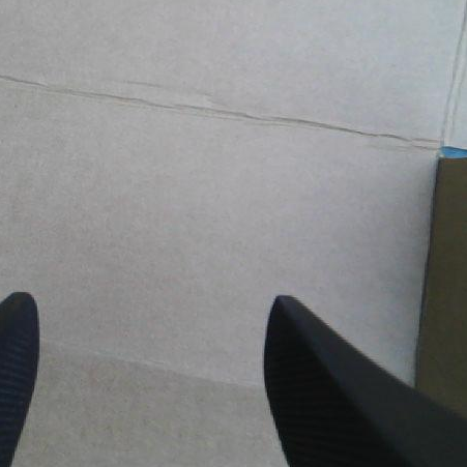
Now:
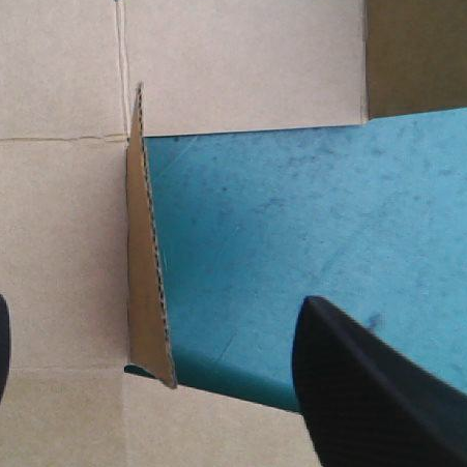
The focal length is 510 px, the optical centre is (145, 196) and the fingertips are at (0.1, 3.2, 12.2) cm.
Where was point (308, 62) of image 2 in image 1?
out of view
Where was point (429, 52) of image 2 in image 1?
out of view
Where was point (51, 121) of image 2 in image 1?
[351, 109]
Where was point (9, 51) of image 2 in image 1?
[321, 16]
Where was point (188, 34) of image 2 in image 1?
out of view
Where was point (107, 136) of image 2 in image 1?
[416, 139]
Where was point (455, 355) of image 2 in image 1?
out of view
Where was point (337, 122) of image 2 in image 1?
out of view
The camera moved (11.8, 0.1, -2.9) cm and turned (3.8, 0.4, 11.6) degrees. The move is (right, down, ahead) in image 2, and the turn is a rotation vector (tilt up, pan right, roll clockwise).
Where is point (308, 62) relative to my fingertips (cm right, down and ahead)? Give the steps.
In image 1: out of view, so can't triangulate
Depth by eye ≈ 22.5 cm
Right of the camera = (x - centre x) · depth / focal length = (308 - 145) · 22.5 / 510 = 7.2 cm
Down from the camera = (y - centre y) · depth / focal length = (62 - 196) · 22.5 / 510 = -5.9 cm
From the fingertips = (right, down, depth) - fingertips = (7.2, -5.9, 22.5) - (0.1, 3.2, 12.2) = (7.1, -9.1, 10.3) cm
Between the fingers? no
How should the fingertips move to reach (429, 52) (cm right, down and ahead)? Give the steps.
In image 1: out of view, so can't triangulate
Depth by eye ≈ 18.2 cm
Right of the camera = (x - centre x) · depth / focal length = (429 - 145) · 18.2 / 510 = 10.1 cm
Down from the camera = (y - centre y) · depth / focal length = (52 - 196) · 18.2 / 510 = -5.1 cm
From the fingertips = (right, down, depth) - fingertips = (10.1, -5.1, 18.2) - (0.1, 3.2, 12.2) = (10.0, -8.3, 6.0) cm
Between the fingers? no
